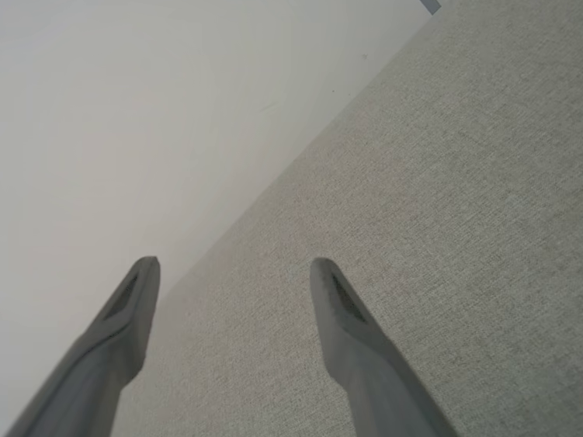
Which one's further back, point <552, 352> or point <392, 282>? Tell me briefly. Point <392, 282>.
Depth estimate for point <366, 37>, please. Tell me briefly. 0.588 m.
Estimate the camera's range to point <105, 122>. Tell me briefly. Looks like 0.579 m.
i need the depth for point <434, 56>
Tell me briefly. 0.338 m or so.
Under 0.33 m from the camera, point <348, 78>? No
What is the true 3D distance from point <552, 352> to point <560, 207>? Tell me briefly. About 0.065 m.
